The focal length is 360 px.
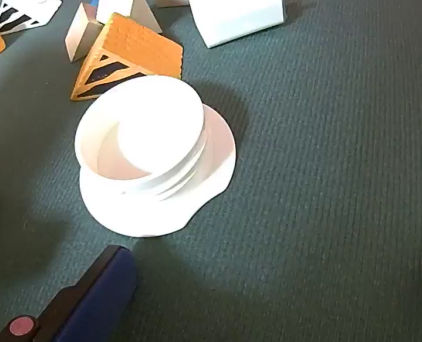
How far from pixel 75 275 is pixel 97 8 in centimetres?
15.6

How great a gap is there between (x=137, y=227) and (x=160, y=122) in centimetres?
3.9

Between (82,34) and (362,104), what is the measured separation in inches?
6.02

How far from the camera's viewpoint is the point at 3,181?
155mm

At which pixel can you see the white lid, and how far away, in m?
(157, 156), 0.126 m

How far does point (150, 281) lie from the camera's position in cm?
11.9

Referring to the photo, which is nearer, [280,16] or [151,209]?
[151,209]

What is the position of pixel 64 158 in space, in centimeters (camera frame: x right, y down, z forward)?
(-6.7, -0.5, 15.5)

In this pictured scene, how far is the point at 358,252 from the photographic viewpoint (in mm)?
111

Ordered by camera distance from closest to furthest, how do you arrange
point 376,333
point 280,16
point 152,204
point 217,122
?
point 376,333 → point 152,204 → point 217,122 → point 280,16

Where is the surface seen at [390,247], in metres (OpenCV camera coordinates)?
(0.059, 0.027, 0.109)

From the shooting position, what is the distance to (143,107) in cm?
13.6

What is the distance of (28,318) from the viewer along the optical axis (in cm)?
7.7

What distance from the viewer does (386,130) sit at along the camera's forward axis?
13.5 centimetres

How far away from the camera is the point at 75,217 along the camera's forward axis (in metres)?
0.137

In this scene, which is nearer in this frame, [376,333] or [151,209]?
[376,333]

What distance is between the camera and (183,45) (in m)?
0.186

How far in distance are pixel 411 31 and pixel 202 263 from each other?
164 millimetres
